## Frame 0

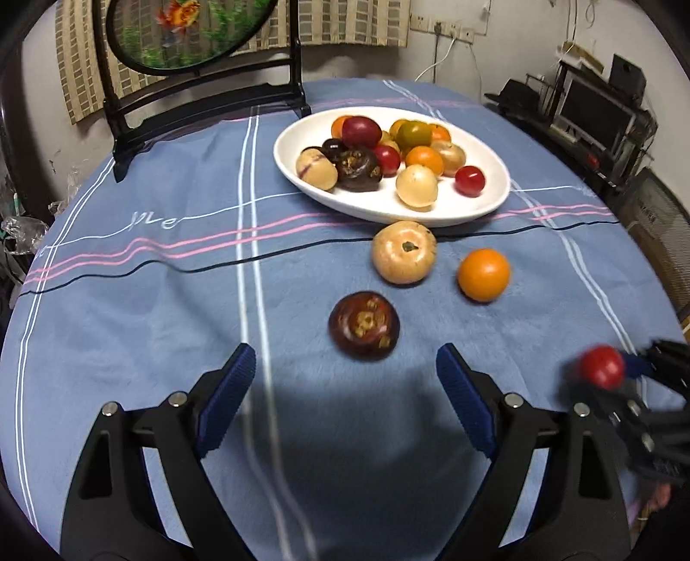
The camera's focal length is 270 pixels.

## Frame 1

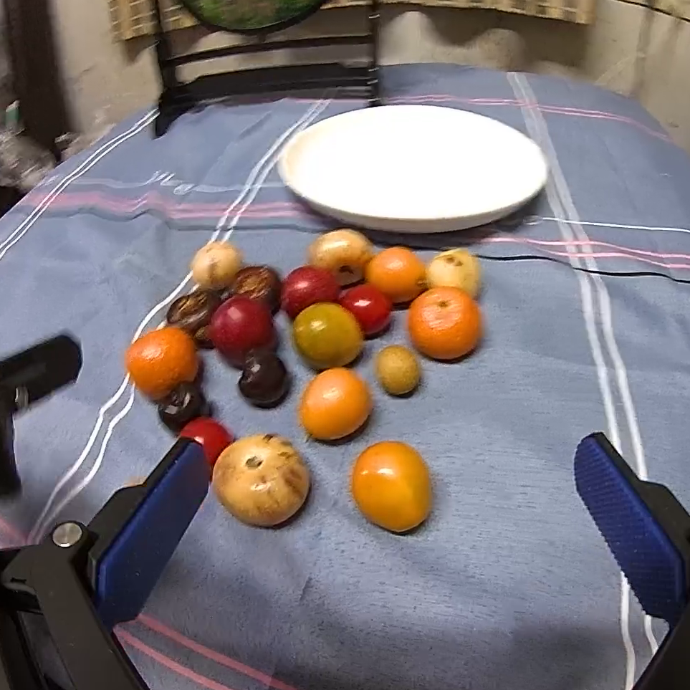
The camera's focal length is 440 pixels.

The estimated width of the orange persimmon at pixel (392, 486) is 37 mm.
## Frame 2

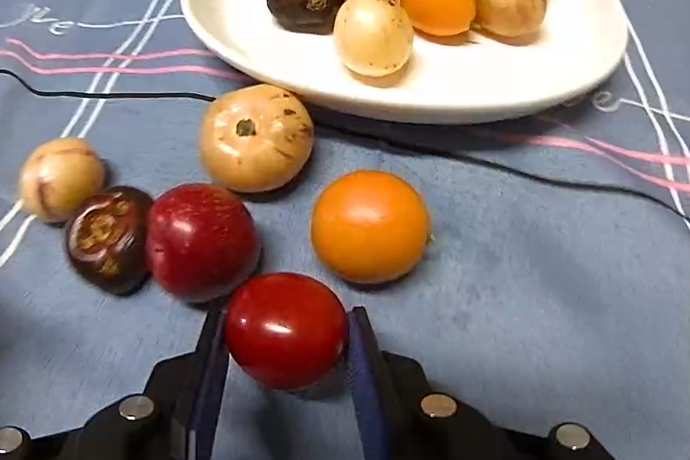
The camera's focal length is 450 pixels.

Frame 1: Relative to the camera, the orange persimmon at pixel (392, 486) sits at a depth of 178 mm.
